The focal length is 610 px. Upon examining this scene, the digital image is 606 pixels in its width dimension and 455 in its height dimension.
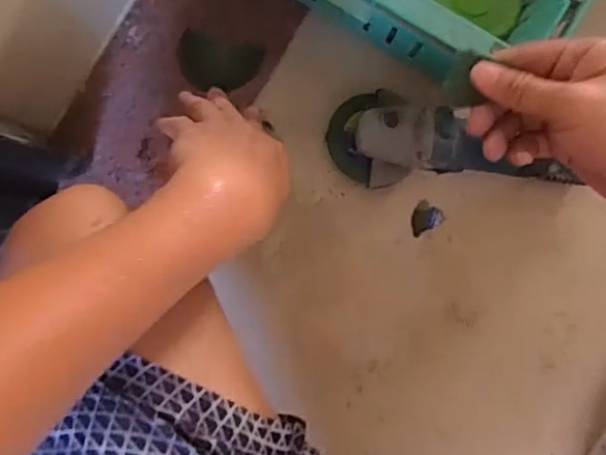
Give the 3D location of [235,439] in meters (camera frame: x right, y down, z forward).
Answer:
(-0.045, 0.135, 0.415)

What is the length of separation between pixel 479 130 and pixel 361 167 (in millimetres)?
312

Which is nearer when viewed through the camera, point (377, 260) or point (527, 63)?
point (527, 63)

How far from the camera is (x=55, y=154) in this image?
620 millimetres

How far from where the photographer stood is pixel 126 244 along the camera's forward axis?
0.329 meters

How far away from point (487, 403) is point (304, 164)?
0.344 m

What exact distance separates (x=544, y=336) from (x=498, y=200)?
0.164 metres

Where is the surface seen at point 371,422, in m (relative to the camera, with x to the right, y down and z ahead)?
(0.075, 0.217, 0.738)

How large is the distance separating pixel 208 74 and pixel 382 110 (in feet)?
0.708

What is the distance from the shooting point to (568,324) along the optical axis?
2.439 feet

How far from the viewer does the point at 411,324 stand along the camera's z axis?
2.439ft

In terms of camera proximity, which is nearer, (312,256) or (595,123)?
(595,123)

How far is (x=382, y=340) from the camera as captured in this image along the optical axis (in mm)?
743

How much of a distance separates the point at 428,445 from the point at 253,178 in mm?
477

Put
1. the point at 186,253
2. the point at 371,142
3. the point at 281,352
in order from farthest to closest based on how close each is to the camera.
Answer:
the point at 281,352 > the point at 371,142 > the point at 186,253

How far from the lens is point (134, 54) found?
73.3 centimetres

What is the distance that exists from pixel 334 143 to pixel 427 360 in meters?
0.275

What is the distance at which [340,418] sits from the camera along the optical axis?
734mm

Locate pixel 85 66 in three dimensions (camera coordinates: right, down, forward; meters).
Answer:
(-0.266, -0.196, 0.702)

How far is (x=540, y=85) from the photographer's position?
0.368m

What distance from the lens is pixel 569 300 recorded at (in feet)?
2.429

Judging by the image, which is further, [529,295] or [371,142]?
[529,295]

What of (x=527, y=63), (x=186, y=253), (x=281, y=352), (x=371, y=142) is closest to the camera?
(x=186, y=253)
